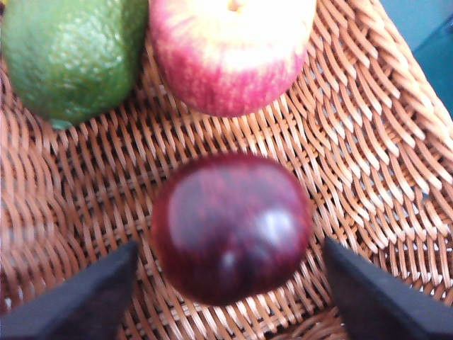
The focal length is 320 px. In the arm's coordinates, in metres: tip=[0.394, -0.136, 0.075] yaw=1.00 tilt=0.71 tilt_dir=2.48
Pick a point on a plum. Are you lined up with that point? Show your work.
Plum: pixel (230, 227)
Going straight down, the gripper lands at: (234, 247)
Gap right in the image: about -0.004 m
Gap up in the image: about 0.004 m
Image right, in the arm's axes = (cos(yaw), sin(yaw)) = (cos(1.00), sin(1.00)) = (0.540, 0.841)
Image up, in the arm's axes = (-sin(yaw), cos(yaw)) = (-0.841, 0.540)
Move = gap right * image right + gap up * image up = -0.004 * (0.540, 0.841) + 0.004 * (-0.841, 0.540) = (-0.006, -0.001) m
Target = tip + move = (0.394, -0.136) + (-0.006, -0.001) = (0.388, -0.137) m
Distance to move = sqrt((-0.006)^2 + (-0.001)^2) = 0.006 m
Lined up (within 0.02 m)? 0.006 < 0.02, so yes
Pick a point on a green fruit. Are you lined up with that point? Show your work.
Green fruit: pixel (71, 57)
Going straight down, the gripper lands at: (234, 247)
Gap right in the image: about -0.066 m
Gap up in the image: about 0.071 m
Image right, in the arm's axes = (cos(yaw), sin(yaw)) = (cos(1.00), sin(1.00)) = (0.540, 0.841)
Image up, in the arm's axes = (-sin(yaw), cos(yaw)) = (-0.841, 0.540)
Move = gap right * image right + gap up * image up = -0.066 * (0.540, 0.841) + 0.071 * (-0.841, 0.540) = (-0.095, -0.017) m
Target = tip + move = (0.394, -0.136) + (-0.095, -0.017) = (0.299, -0.153) m
Distance to move = sqrt((-0.095)^2 + (-0.017)^2) = 0.097 m
Lined up (within 0.02 m)? 0.097 >= 0.02, so no
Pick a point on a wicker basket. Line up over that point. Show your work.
Wicker basket: pixel (368, 142)
Going straight down, the gripper lands at: (234, 247)
Gap right in the image: about 0.066 m
Gap up in the image: about 0.052 m
Image right, in the arm's axes = (cos(yaw), sin(yaw)) = (cos(1.00), sin(1.00)) = (0.540, 0.841)
Image up, in the arm's axes = (-sin(yaw), cos(yaw)) = (-0.841, 0.540)
Move = gap right * image right + gap up * image up = 0.066 * (0.540, 0.841) + 0.052 * (-0.841, 0.540) = (-0.008, 0.084) m
Target = tip + move = (0.394, -0.136) + (-0.008, 0.084) = (0.386, -0.052) m
Distance to move = sqrt((-0.008)^2 + 0.084^2) = 0.084 m
Already lined up (within 0.02 m)? 0.084 >= 0.02, so no
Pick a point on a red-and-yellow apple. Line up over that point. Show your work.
Red-and-yellow apple: pixel (226, 57)
Going straight down, the gripper lands at: (234, 247)
Gap right in the image: about -0.005 m
Gap up in the image: about 0.066 m
Image right, in the arm's axes = (cos(yaw), sin(yaw)) = (cos(1.00), sin(1.00)) = (0.540, 0.841)
Image up, in the arm's axes = (-sin(yaw), cos(yaw)) = (-0.841, 0.540)
Move = gap right * image right + gap up * image up = -0.005 * (0.540, 0.841) + 0.066 * (-0.841, 0.540) = (-0.058, 0.031) m
Target = tip + move = (0.394, -0.136) + (-0.058, 0.031) = (0.336, -0.105) m
Distance to move = sqrt((-0.058)^2 + 0.031^2) = 0.066 m
Already lined up (within 0.02 m)? 0.066 >= 0.02, so no
